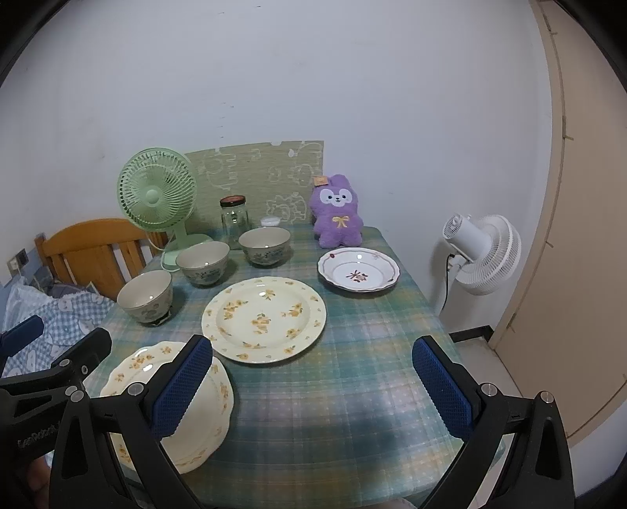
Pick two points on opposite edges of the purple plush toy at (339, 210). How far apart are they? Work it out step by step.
Real size ≈ 12.0 cm
Edge pixels: (314, 215), (357, 208)
Size in pixels = √((357 - 314)² + (215 - 208)²) = 44 px
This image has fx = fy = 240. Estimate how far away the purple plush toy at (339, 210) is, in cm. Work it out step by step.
Depth = focal length × real size / size in pixels = 240 × 12.0 / 44 = 65.5 cm
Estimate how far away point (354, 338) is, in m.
0.378
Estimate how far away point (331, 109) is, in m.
0.593
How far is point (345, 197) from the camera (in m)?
0.649
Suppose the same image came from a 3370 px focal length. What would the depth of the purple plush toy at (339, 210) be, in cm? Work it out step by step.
Depth = focal length × real size / size in pixels = 3370 × 12.0 / 44 = 919.1 cm
